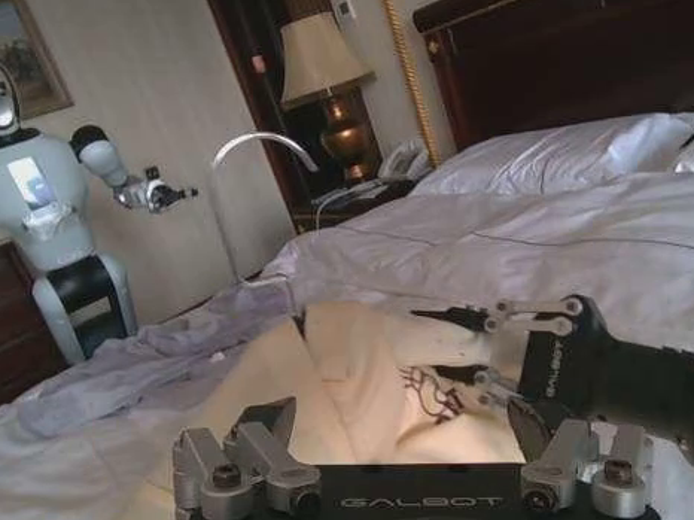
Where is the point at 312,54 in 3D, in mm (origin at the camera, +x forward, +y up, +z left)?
(2454, 846, 142)

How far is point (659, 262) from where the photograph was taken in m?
0.827

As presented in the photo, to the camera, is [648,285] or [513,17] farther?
[513,17]

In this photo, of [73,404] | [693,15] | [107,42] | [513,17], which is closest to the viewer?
[73,404]

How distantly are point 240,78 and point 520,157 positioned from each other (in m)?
2.386

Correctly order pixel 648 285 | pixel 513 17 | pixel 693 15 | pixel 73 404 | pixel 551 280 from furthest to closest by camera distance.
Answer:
1. pixel 513 17
2. pixel 693 15
3. pixel 73 404
4. pixel 551 280
5. pixel 648 285

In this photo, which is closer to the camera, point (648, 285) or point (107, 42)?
point (648, 285)

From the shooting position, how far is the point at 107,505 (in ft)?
2.720

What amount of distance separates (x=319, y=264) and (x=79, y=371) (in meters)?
0.651

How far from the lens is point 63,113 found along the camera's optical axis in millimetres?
3208

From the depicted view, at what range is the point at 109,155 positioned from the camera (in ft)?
6.102

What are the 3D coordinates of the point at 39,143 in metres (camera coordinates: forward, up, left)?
(1.723, 0.332, 0.880)

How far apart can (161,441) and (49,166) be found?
3.536 feet

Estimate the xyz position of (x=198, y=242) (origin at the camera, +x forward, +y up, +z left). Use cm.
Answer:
(365.1, 10.6, 90.6)

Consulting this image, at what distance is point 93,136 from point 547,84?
4.788ft

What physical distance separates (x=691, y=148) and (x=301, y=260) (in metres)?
1.043

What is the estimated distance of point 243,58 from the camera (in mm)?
3605

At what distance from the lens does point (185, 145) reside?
356.9cm

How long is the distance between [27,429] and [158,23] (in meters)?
2.856

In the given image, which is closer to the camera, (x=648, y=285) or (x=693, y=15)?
(x=648, y=285)

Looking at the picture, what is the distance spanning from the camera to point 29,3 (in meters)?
3.095

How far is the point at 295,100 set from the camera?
8.333 feet

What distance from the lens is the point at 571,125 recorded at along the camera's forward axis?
187.6 cm
